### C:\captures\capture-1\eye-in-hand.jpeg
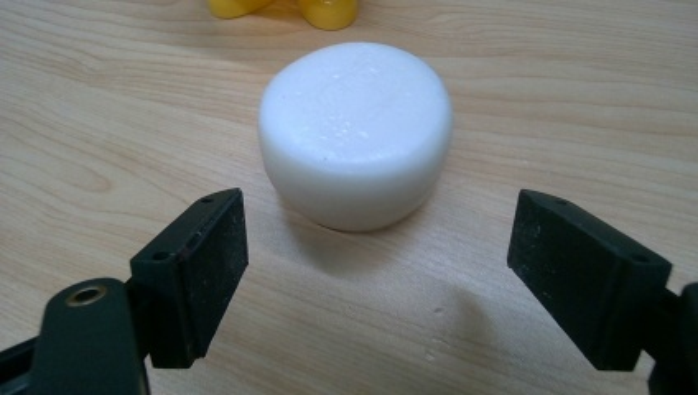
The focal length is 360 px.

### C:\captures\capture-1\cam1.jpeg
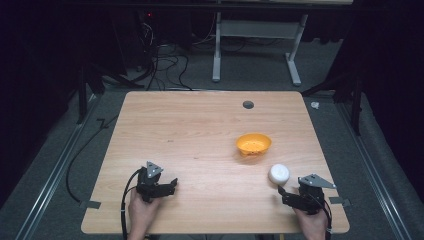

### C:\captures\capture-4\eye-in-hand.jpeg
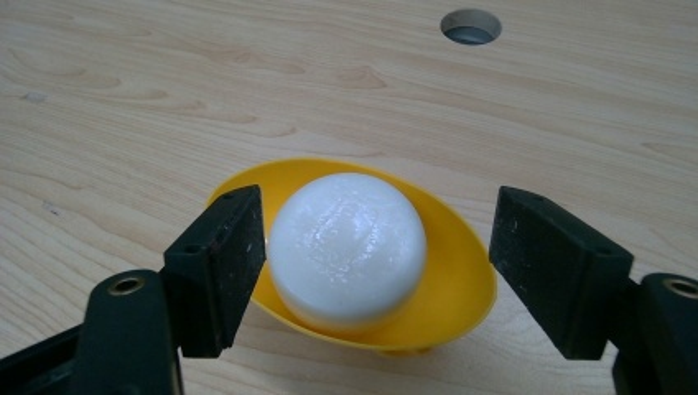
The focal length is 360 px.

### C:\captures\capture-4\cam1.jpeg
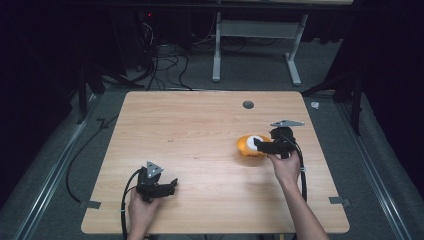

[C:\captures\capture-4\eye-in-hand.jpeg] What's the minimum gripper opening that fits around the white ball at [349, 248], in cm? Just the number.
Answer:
6.2
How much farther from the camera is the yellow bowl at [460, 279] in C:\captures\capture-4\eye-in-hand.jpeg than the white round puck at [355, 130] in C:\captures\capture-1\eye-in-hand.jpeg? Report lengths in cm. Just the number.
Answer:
3.9
